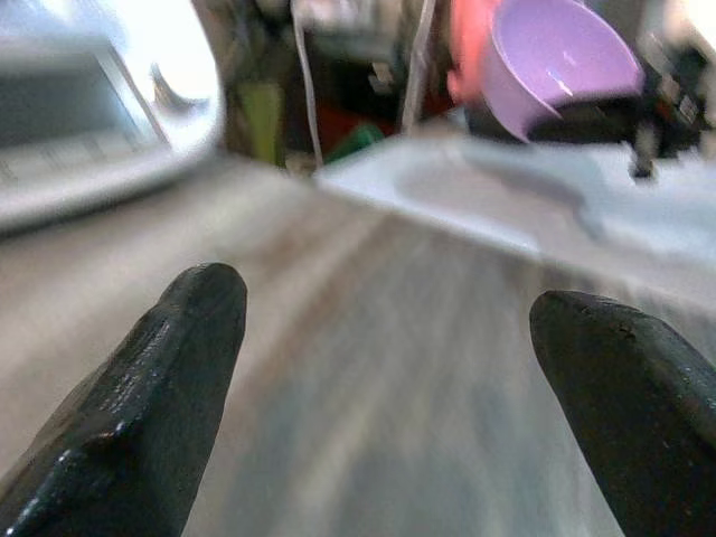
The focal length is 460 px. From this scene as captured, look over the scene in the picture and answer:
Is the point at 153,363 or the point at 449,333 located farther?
the point at 449,333

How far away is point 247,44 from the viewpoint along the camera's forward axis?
2.076 feet

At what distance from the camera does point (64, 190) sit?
0.269 meters

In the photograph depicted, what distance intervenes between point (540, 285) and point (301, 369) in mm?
151

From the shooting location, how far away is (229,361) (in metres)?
0.093

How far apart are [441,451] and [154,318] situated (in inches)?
4.90

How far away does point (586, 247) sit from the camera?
314 mm

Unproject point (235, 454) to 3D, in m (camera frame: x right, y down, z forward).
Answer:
(-0.045, 0.066, 0.154)

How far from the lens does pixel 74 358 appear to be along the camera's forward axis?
186mm

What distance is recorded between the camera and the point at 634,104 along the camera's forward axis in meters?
0.301

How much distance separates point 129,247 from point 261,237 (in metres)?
0.076

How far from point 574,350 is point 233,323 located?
0.068 metres

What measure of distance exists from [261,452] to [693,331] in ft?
0.743

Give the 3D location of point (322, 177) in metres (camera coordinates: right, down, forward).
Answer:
(-0.037, -0.075, 0.392)

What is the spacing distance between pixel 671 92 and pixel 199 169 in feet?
1.119

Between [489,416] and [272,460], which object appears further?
[489,416]

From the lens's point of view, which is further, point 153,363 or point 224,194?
point 224,194

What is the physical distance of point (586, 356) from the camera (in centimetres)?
8.1

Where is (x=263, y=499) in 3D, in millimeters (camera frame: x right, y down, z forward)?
(-32, 75, 142)

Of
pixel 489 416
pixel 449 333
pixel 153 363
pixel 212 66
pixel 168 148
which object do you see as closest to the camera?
pixel 153 363

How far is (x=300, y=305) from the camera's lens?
228 millimetres

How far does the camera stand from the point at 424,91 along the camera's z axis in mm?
543

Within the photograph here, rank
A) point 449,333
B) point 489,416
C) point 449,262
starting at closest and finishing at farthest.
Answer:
point 489,416 < point 449,333 < point 449,262
